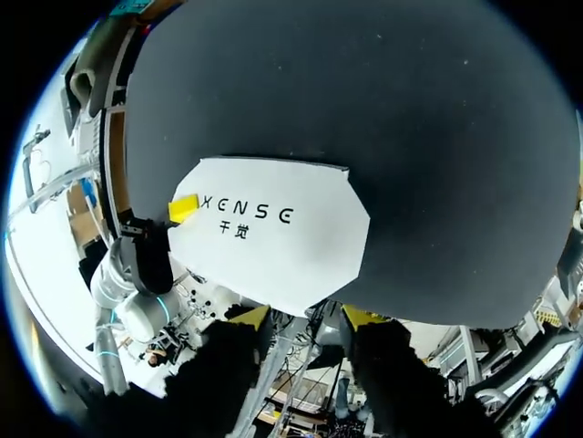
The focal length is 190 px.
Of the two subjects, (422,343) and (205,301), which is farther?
(205,301)

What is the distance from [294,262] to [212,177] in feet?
0.51

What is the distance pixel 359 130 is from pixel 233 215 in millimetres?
177

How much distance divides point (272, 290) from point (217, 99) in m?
0.29

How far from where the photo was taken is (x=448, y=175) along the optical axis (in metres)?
0.17

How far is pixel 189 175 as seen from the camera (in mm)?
237

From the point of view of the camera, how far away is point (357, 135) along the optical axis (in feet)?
0.65

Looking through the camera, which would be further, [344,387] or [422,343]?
[344,387]

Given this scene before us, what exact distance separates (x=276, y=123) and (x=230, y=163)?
0.08m

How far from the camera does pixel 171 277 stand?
0.25 m

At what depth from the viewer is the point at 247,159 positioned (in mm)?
219

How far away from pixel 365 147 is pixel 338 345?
3.801 feet

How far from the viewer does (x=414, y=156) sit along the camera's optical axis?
7.23 inches

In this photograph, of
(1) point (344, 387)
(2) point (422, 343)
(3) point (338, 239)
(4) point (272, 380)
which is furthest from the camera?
(1) point (344, 387)

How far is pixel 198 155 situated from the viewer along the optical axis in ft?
0.92

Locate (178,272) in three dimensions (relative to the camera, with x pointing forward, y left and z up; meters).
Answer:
(2.050, 1.628, -0.505)

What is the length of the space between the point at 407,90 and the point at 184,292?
2.76m

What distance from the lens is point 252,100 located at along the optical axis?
0.21m

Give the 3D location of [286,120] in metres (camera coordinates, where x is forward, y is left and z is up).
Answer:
(0.215, 0.022, 0.144)

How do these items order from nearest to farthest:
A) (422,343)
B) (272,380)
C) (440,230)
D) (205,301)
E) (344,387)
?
(440,230) < (272,380) < (422,343) < (344,387) < (205,301)

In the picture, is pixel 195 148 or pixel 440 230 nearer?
pixel 440 230

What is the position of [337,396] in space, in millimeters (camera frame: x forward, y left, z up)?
(1439, -351, -1708)

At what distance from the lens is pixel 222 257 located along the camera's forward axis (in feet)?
0.68
